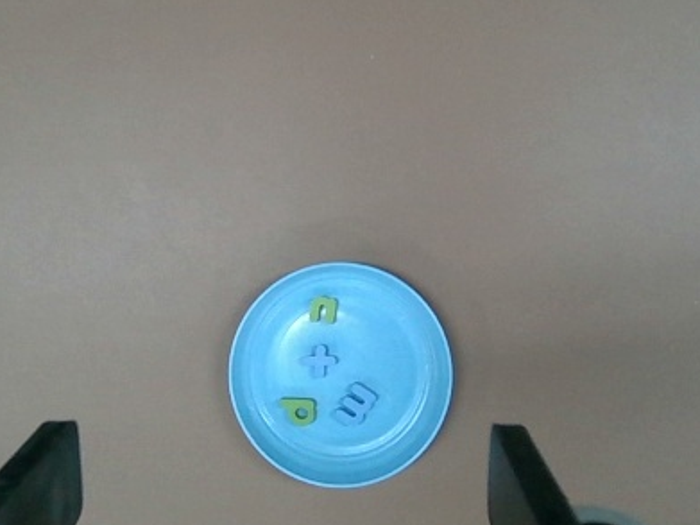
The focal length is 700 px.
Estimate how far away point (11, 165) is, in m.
0.668
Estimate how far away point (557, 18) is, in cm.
65.9
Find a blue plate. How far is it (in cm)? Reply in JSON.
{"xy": [412, 357], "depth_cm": 63.6}
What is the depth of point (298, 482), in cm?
63.7
